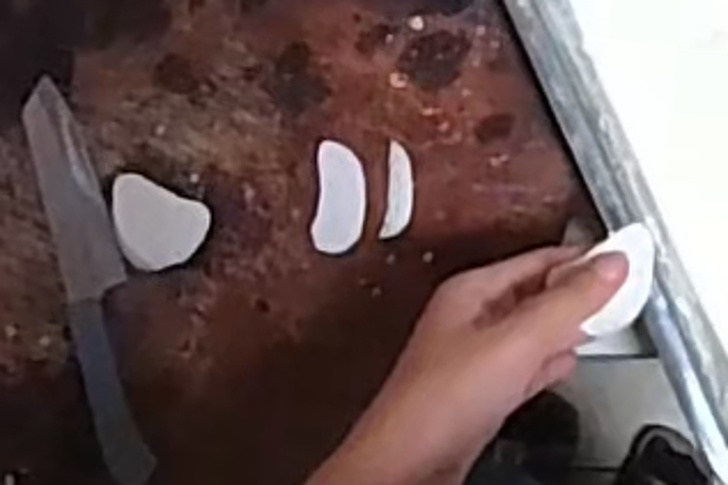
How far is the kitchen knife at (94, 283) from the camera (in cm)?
56.3
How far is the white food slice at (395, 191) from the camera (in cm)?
57.1
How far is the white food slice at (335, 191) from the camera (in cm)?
57.1
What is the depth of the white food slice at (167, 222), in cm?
56.9
